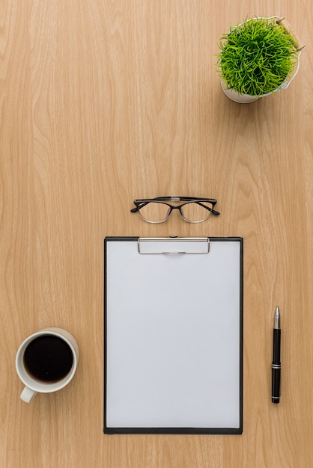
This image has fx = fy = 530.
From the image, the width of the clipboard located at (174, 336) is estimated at 0.21 m.
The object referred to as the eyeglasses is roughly 0.14 m long.
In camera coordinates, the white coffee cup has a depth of 0.79 m.
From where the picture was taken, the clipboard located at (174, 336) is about 0.83 m away.
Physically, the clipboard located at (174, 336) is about 0.31 m in length.
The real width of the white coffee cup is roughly 0.09 m.
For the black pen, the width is 0.01 m.
